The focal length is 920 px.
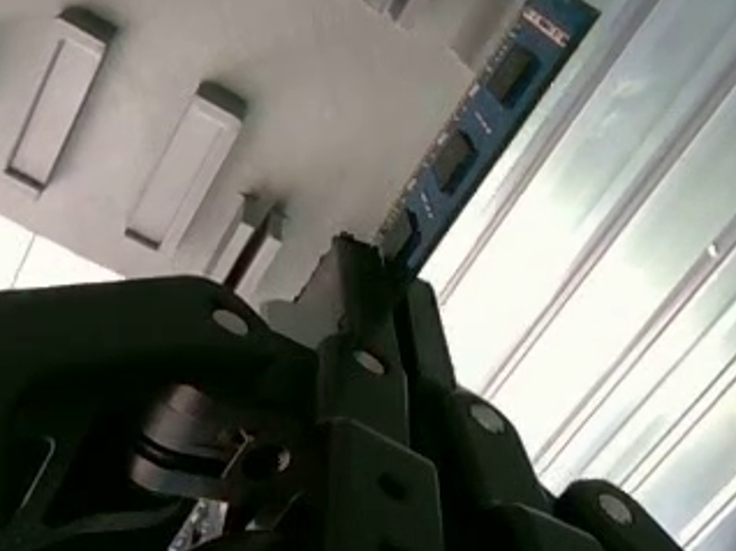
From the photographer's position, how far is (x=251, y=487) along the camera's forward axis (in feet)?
0.370

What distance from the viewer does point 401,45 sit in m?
0.299

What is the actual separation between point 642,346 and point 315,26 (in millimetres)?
171

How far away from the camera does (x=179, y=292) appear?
4.64 inches

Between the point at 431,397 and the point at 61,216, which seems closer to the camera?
the point at 431,397

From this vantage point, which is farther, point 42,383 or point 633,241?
point 633,241

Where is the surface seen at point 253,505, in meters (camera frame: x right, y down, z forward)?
(-0.014, 0.028, 0.111)

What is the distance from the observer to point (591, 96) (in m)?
0.315

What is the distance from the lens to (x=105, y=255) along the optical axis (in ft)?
1.054

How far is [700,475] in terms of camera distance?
0.382 m

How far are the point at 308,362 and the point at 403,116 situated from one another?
7.58 inches

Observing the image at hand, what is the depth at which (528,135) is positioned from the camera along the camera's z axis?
1.048 feet

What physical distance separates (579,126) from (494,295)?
66 millimetres

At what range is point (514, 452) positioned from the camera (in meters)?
0.127

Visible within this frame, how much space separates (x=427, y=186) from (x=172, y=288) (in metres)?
0.060

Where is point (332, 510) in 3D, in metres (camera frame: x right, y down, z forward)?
(-0.003, 0.023, 0.086)

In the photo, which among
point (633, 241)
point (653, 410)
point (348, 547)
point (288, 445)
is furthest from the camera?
point (653, 410)

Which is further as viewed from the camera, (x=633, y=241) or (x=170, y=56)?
(x=633, y=241)

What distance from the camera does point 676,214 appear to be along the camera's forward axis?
1.097 feet

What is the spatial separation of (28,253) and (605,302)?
21.2cm

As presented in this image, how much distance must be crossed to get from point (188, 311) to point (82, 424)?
0.022 m

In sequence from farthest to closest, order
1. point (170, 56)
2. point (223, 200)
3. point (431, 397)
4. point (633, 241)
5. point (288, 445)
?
point (633, 241) > point (223, 200) > point (170, 56) > point (431, 397) > point (288, 445)

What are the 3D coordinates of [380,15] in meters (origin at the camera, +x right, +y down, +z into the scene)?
(0.003, -0.080, 0.295)
